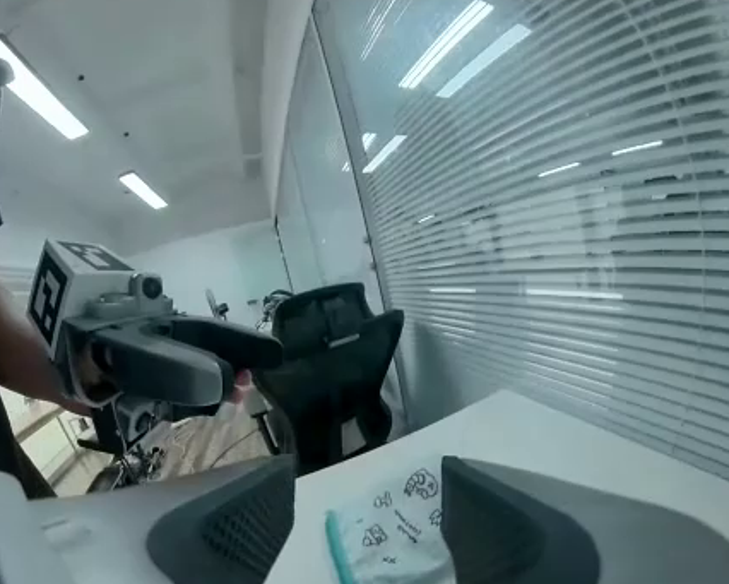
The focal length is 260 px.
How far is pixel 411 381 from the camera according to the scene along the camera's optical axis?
105.7 cm

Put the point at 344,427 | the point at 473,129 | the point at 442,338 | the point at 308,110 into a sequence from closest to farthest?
the point at 473,129 < the point at 442,338 < the point at 344,427 < the point at 308,110

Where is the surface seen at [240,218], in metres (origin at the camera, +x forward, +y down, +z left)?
(4.150, -1.276, 2.074)

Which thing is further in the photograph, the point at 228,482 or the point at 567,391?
the point at 567,391

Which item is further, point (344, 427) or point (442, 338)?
point (344, 427)

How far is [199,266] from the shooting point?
396.7cm

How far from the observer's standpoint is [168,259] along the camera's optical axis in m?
3.831

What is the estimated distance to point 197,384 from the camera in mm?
108

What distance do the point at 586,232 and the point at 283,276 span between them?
430.9 cm

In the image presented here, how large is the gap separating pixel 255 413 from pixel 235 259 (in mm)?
3727

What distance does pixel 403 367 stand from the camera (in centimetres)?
110.5

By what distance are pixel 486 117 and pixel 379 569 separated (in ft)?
2.395

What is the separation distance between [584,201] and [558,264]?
0.116m

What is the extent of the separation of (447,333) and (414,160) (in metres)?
0.508

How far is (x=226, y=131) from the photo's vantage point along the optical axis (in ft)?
9.645

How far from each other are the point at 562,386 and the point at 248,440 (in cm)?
218.7

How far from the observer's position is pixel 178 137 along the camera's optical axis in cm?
267.7

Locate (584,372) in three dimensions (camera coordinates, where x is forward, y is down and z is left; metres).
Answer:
(0.366, 0.131, -0.394)

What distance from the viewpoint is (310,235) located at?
2.144 m

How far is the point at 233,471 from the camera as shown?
2.63 inches

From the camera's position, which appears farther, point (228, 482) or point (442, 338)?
point (442, 338)

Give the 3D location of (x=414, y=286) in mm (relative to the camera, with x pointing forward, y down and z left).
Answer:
(870, -19, -170)

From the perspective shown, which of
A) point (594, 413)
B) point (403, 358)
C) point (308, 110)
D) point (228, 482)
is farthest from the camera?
point (308, 110)
